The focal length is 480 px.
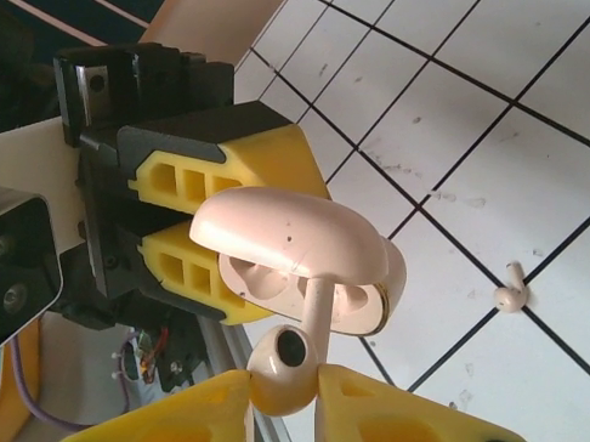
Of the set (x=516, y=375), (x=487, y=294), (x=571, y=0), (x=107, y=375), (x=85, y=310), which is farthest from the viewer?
(x=107, y=375)

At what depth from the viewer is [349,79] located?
49.0cm

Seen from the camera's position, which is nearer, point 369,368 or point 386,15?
point 369,368

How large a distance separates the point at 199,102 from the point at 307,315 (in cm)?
11.9

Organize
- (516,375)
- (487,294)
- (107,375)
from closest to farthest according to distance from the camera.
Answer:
(516,375), (487,294), (107,375)

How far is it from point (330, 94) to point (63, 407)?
0.579 meters

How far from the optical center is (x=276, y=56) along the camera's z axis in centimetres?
61.0

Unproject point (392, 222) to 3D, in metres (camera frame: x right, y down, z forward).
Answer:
(0.077, 0.001, 0.386)

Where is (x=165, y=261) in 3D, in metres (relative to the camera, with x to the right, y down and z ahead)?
(-0.046, 0.014, 0.167)

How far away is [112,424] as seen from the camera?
0.068 meters

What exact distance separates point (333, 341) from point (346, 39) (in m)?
0.322

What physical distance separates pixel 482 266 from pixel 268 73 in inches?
15.35

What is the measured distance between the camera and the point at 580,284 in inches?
10.95

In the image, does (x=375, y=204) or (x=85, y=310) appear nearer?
(x=375, y=204)

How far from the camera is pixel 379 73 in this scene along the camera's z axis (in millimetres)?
461

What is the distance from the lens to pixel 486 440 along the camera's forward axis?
64mm

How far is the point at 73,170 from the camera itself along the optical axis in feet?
0.576

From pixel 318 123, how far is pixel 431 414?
17.64 inches

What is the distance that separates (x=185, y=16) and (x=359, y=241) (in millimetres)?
672

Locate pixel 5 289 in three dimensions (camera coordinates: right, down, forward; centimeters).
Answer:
(-8.7, 2.1, 13.9)

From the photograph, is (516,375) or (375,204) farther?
(375,204)

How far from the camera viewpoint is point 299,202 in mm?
109

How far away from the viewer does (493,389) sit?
0.290 metres
